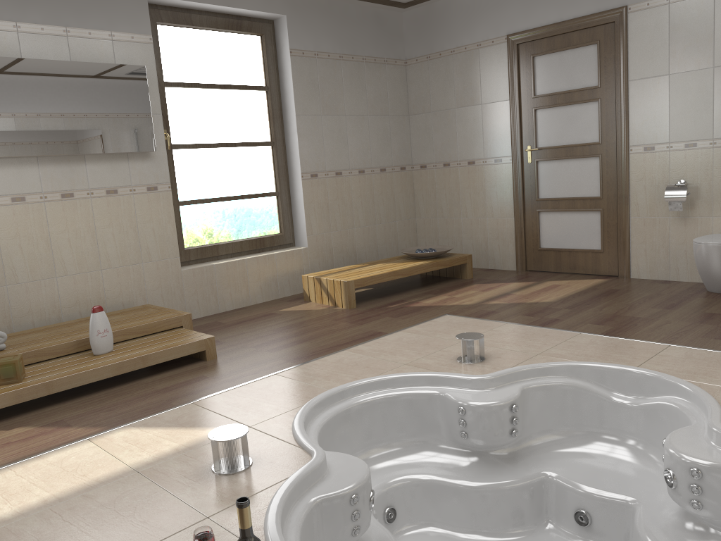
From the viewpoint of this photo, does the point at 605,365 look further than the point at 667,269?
No

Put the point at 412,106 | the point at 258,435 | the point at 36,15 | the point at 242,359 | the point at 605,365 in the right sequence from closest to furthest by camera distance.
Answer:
the point at 258,435
the point at 605,365
the point at 242,359
the point at 36,15
the point at 412,106

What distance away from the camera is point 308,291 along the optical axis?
522cm

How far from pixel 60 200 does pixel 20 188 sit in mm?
252

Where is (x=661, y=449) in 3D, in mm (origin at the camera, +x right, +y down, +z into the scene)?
(1353, 802, 2806)

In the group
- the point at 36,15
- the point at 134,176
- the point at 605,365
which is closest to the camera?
the point at 605,365

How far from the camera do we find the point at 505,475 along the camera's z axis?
2.88 meters

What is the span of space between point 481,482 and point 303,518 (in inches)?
43.5

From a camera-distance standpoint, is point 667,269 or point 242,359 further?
point 667,269

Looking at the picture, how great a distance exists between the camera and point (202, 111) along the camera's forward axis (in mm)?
5067

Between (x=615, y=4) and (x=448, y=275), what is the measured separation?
103 inches

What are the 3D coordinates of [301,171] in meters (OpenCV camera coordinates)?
(-0.52, -0.88, 5.57)

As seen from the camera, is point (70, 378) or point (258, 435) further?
point (70, 378)

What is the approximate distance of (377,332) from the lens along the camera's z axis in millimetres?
4069

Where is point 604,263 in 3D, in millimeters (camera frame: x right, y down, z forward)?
(2066, -63, 5286)

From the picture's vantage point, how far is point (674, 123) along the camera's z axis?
15.4ft

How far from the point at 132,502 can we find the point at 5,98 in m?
2.88

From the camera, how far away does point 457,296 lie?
4.95 meters

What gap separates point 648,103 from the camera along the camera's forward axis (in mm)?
4807

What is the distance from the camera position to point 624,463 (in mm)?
2889

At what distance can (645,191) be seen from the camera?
16.2ft

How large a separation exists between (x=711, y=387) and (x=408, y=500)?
1.44m

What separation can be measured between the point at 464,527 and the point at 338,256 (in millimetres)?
3415
